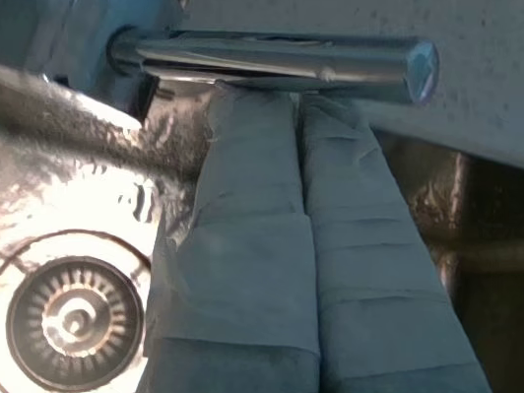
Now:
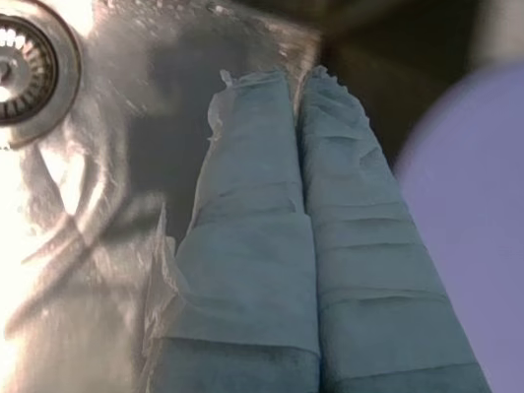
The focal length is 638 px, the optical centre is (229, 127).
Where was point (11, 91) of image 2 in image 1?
[89, 342]
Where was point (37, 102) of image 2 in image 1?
[121, 356]
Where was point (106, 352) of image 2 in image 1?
out of view
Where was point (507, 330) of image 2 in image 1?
out of view
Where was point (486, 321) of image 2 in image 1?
out of view
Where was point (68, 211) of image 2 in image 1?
out of view
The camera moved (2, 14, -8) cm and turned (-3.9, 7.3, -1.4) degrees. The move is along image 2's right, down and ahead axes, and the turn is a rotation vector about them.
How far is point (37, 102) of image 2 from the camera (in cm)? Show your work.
Match in image 1: (121, 356)
Lens distortion: small
With the camera's turn undone = (121, 356) rotated by (3.9, -7.3, 1.4) degrees = (33, 310)
Shift in y = 310 − 102 = 208 px
Pixels from centre = 310 − 127 = 183 px
Depth = (focal length × move down − pixels from centre × move ahead) ÷ shift = (638 × 14 − 183 × (-8)) ÷ 208 = (8932 − (-1464)) ÷ 208 = 10396 ÷ 208 = 50.0 cm
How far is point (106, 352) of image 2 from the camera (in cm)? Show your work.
Match in image 1: out of view, so can't triangulate
Depth ≈ 47.9 cm
